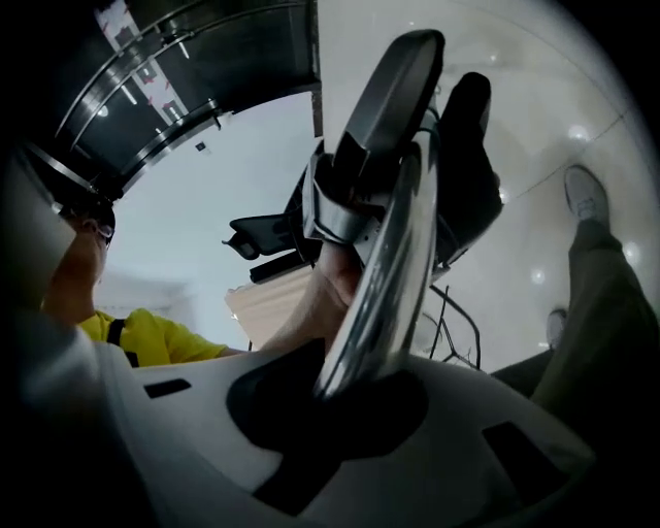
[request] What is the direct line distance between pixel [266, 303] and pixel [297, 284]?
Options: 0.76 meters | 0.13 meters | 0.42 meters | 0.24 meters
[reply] 0.42 meters
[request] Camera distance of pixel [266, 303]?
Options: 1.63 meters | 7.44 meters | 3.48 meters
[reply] 1.63 meters
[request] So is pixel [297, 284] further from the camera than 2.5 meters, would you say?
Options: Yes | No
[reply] No
